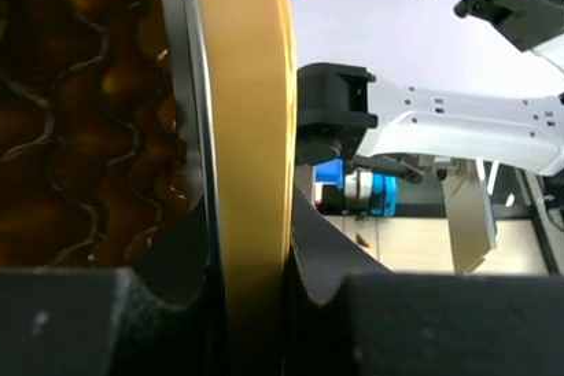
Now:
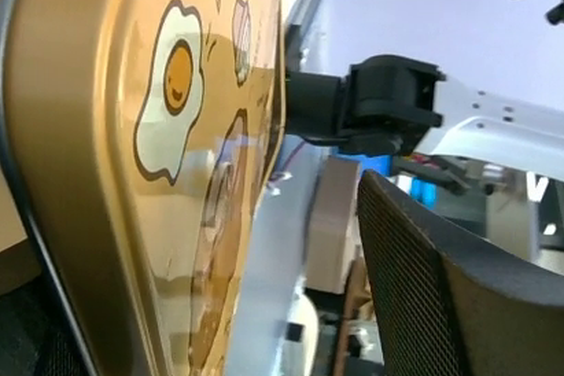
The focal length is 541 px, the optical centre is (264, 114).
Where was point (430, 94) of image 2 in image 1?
[363, 96]
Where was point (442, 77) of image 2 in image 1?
[372, 78]
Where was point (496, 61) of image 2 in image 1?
[426, 51]
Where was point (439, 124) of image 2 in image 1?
[375, 124]
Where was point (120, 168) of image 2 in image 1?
moved
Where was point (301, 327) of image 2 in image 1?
hidden
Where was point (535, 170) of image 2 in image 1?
[471, 156]
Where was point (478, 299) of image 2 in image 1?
on the gripper
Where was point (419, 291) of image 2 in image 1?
on the gripper
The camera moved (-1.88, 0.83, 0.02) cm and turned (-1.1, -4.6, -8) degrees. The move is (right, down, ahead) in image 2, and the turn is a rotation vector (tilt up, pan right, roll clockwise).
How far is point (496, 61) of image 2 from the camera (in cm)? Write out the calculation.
Same point in image 1: (426, 51)
Lens distortion: small
Without the rotation = (426, 51) rotated by (1.1, 4.6, 8) degrees = (483, 66)
Shift in x = 483 - 496 = -13 px
Pixels from centre = 483 - 264 = 219 px
Depth = (focal length × move right - pixels from centre × move ahead) / shift = (541 × (-1.88) - 219 × 0.02) / (-13) = (-1017.08 - 4.38) / (-13) = -1021.46 / (-13) = 78.6 cm
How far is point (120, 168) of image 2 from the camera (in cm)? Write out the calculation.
Same point in image 1: it moved, so can't triangulate
Depth ≈ 6.4 cm
